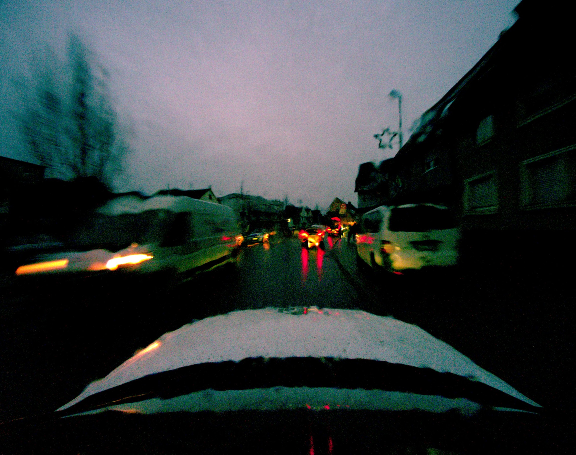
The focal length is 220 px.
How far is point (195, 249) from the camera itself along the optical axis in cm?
554

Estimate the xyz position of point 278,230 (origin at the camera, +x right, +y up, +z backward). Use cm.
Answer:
(-249, -79, -3940)

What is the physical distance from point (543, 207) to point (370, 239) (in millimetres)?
6134

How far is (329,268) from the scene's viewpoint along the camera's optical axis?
7.97 meters

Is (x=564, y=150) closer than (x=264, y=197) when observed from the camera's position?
Yes

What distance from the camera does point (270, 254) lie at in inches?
477

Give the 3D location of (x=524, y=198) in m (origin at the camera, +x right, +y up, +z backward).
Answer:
(8.34, 0.97, -7.74)

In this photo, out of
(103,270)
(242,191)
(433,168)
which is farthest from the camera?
(242,191)

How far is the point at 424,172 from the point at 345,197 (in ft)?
24.0

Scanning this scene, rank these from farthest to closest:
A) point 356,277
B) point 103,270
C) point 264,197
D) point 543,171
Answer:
point 264,197 → point 543,171 → point 356,277 → point 103,270

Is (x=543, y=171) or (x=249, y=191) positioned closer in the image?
(x=543, y=171)

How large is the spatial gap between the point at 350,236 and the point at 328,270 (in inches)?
508

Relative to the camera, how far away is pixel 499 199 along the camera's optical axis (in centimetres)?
877

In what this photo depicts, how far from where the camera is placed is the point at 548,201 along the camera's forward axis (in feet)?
23.1

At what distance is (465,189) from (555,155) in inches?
159

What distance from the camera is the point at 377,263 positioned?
545 cm

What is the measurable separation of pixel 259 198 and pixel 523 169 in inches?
2220

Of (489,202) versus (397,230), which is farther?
(489,202)

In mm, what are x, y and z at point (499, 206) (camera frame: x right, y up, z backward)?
(8426, 773, -8760)

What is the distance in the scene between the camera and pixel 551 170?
6.99 m

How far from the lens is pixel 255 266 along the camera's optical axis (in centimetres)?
847

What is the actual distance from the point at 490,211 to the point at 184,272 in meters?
11.8

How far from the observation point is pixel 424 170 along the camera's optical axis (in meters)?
14.7
